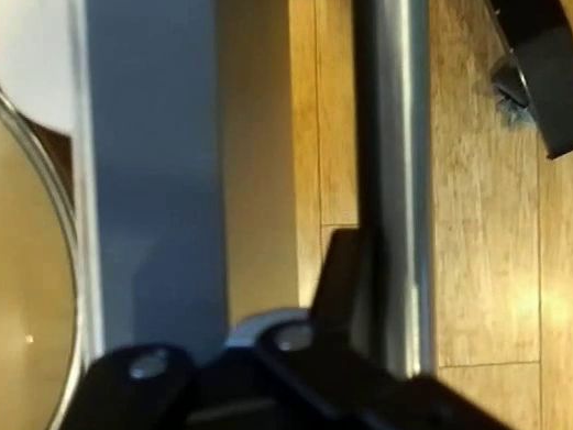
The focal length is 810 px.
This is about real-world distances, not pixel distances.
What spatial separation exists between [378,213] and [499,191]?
33.88 inches

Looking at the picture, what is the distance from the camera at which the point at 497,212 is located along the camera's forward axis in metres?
0.978

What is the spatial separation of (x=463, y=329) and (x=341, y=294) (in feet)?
2.939

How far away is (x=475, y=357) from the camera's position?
3.264 ft

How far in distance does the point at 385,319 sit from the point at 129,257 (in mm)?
48

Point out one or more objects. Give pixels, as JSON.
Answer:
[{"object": "white utensil", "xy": [24, 12]}]

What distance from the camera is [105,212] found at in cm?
14.1

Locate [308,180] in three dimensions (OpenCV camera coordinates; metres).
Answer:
(0.028, -0.042, 0.986)

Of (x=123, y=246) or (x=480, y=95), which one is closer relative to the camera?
(x=123, y=246)

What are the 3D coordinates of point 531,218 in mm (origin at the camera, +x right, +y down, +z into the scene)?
(305, 5, 976)

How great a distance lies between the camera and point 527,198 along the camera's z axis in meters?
0.974

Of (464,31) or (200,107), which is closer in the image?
(200,107)

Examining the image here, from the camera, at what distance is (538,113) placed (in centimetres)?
85.2

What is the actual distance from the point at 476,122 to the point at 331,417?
0.912m

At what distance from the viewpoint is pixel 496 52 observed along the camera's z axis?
3.151 feet

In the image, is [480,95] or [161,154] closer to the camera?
[161,154]

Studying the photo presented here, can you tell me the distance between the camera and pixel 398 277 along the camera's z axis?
0.152 meters

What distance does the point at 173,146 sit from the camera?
0.463 ft
